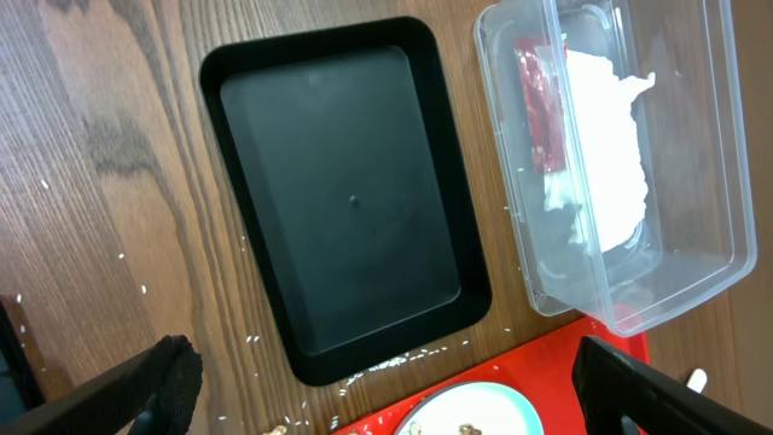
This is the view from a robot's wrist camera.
How do I get the red tray at (533,369) to the location of the black tray at (329,104)? Answer in camera directions: left/right, up/down, forward/back. (in cm) No need to be exact. Answer: 21 centimetres left, 26 centimetres up and 9 centimetres back
Is the black tray at (329,104) narrow enough to go between the gripper's fingers at their full opening of 10 centimetres? (Y/N) Answer: N
